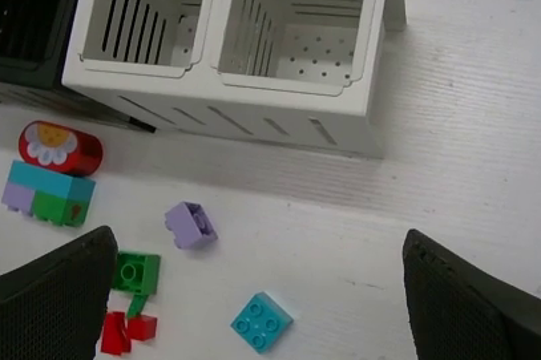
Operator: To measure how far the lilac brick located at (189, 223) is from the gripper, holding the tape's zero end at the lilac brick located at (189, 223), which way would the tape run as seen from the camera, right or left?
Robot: Right
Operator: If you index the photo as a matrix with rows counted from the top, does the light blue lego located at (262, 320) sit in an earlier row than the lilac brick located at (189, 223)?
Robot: No
